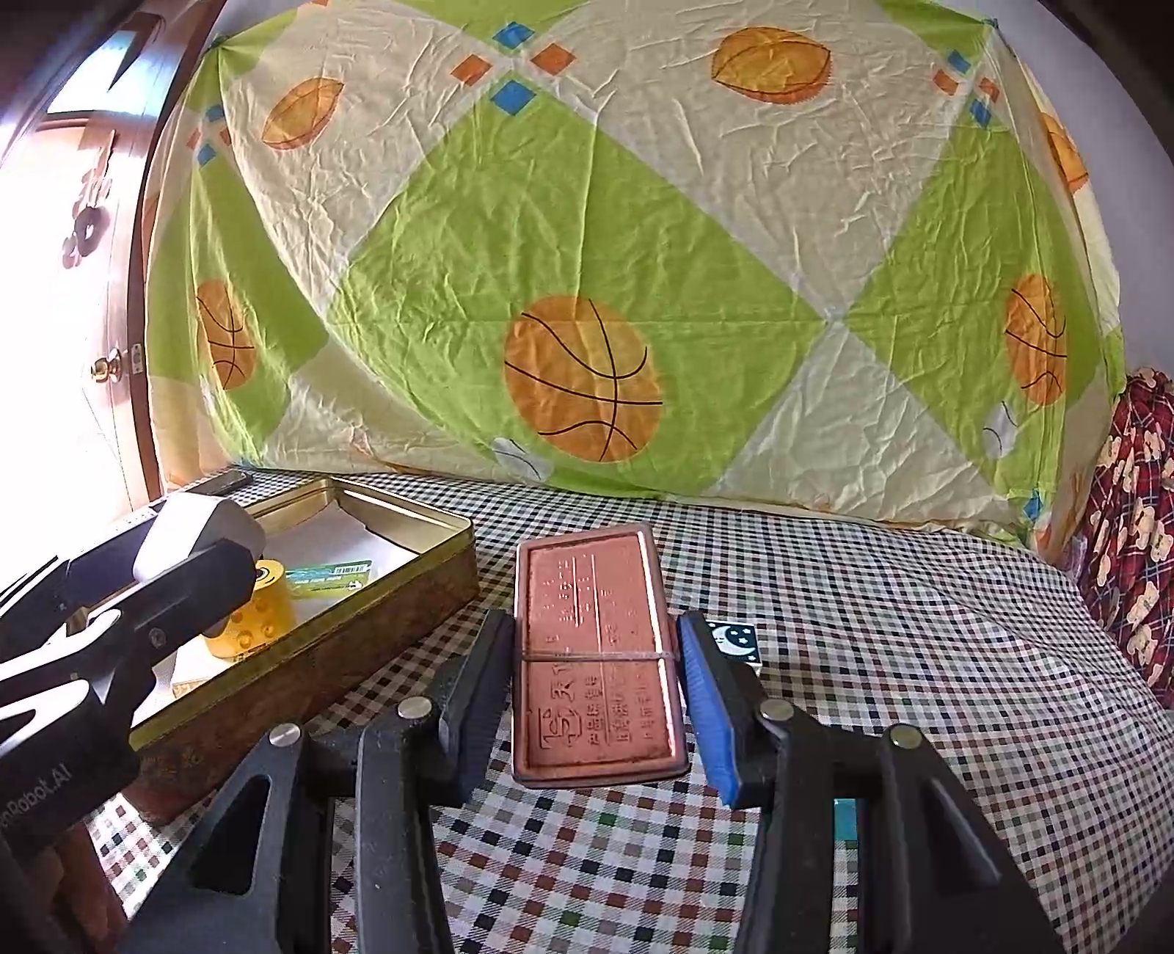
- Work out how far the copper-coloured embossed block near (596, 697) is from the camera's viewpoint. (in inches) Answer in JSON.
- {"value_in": 4}
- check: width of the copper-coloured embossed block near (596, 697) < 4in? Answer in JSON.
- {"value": true}
